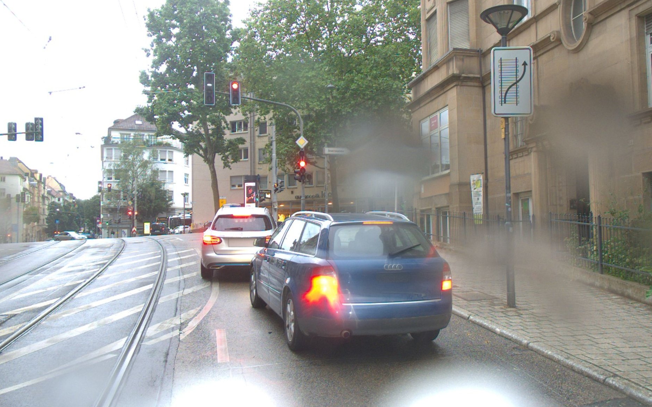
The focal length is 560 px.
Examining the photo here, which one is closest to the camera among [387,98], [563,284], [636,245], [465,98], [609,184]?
[636,245]

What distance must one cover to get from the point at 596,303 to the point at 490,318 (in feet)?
6.50

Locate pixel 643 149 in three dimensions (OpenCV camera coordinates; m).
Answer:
(6.63, -1.08, 11.70)

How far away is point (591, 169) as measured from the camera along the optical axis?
1228cm

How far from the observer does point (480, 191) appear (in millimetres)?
17262

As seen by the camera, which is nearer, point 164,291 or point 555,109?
point 164,291

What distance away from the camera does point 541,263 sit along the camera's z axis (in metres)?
13.8

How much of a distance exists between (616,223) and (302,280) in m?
7.44

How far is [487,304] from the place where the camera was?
845 cm

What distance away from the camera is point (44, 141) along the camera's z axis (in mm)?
32262

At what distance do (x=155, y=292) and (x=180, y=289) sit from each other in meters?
0.51

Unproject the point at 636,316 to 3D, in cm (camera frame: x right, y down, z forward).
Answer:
(412, 144, 745)

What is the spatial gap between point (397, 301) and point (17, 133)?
105 feet

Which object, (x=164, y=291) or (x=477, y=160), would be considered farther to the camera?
(x=477, y=160)

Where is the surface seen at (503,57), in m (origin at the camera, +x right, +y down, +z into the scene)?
(2.67, -2.10, 8.46)

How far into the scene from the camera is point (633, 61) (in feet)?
39.2

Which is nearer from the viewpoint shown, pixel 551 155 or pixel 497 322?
pixel 497 322

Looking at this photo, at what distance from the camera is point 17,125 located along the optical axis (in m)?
31.8

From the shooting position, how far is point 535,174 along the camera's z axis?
14561 mm

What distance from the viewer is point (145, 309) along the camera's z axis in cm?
838

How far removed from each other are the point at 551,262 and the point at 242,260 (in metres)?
6.48

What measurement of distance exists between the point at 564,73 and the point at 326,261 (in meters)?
11.2

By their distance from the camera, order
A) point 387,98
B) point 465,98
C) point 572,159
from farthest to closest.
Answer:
1. point 387,98
2. point 465,98
3. point 572,159
